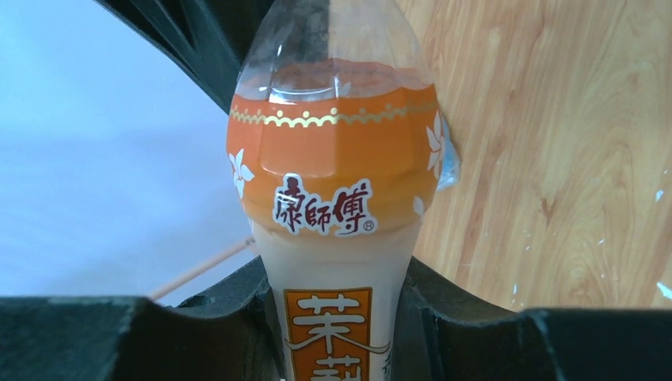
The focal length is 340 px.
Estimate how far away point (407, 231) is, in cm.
7.9
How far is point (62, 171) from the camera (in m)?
0.52
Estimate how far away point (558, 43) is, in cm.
28.7
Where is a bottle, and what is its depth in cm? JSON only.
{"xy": [334, 135], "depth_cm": 6.7}
